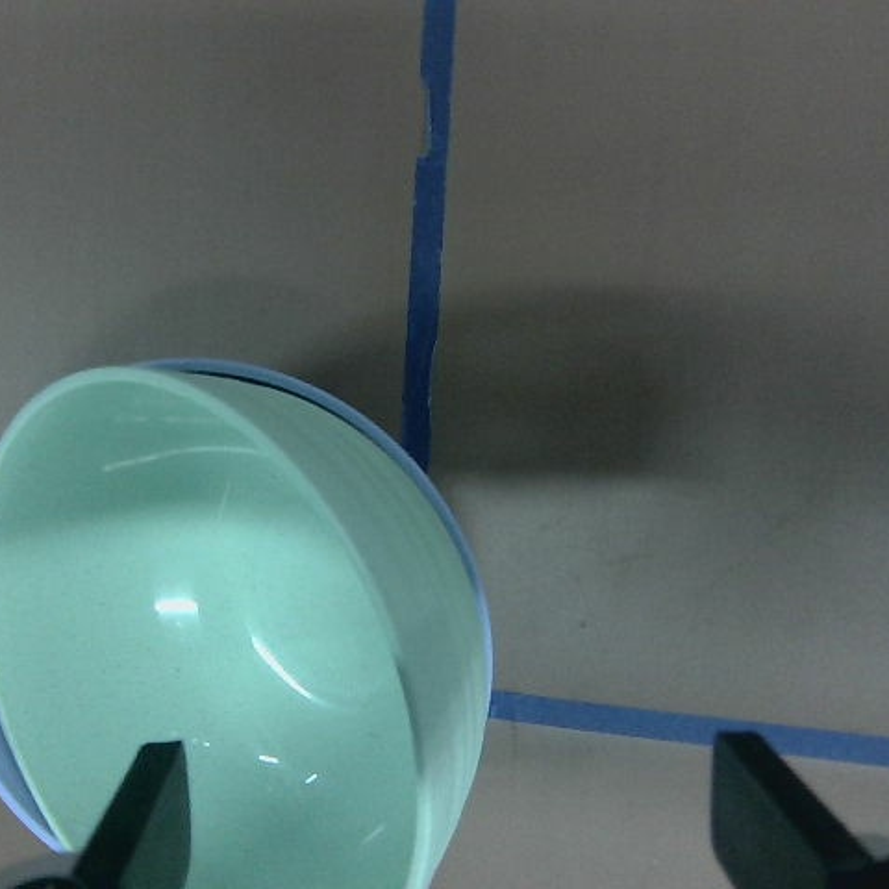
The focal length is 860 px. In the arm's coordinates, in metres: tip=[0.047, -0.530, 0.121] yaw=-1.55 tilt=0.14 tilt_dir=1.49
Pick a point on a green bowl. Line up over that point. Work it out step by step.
Green bowl: pixel (213, 569)
Spot straight below the gripper: (450, 713)
Gap right in the picture ≈ -0.085 m
Gap up in the picture ≈ 0.006 m
Picture right, in the arm's axes = (cos(yaw), sin(yaw)) = (cos(-1.55), sin(-1.55)) = (0.021, -1.000)
Picture up, in the arm's axes = (-sin(yaw), cos(yaw)) = (1.000, 0.021)
Move = gap right × picture right + gap up × picture up = -0.085 × (0.021, -1.000) + 0.006 × (1.000, 0.021) = (0.004, 0.085) m
Goal = tip + move = (0.047, -0.530) + (0.004, 0.085) = (0.051, -0.445) m
Length of the move = √(0.004² + 0.085²) = 0.085 m
Lined up to begin with (within 0.02 m)? 0.085 ≥ 0.02, so no
